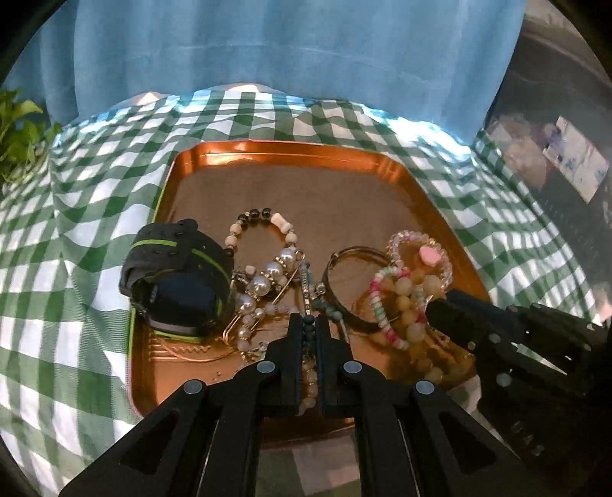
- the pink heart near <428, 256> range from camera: 0.182 metres
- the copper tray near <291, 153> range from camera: 0.236 metres
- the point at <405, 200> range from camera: 0.239 metres
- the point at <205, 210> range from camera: 0.180 metres
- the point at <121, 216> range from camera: 0.147 metres
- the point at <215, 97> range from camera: 0.340 metres
